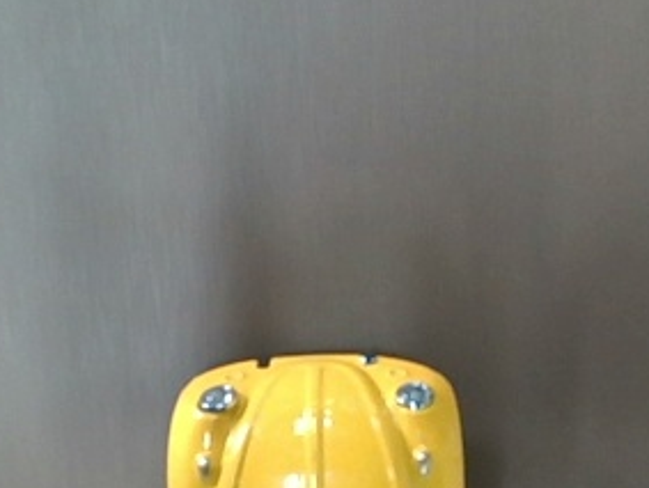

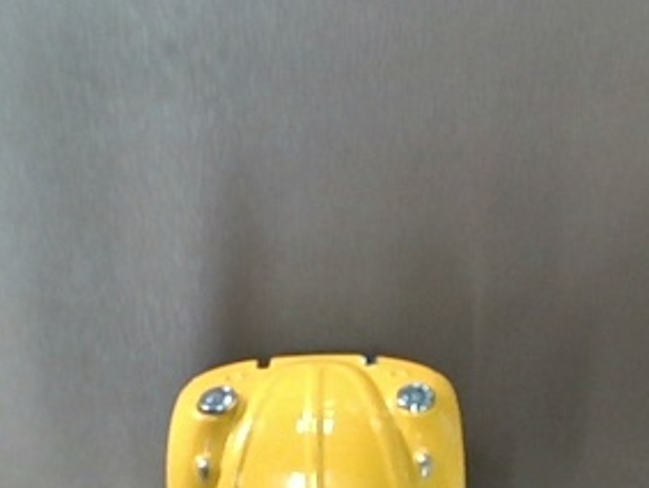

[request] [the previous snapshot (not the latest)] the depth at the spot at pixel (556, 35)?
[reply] around 15.1 cm
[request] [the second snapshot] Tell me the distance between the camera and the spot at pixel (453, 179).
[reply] around 15.0 cm
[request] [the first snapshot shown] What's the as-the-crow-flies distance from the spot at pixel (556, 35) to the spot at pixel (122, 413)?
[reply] around 9.8 cm
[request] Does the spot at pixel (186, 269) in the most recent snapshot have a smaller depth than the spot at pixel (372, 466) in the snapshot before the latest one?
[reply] no
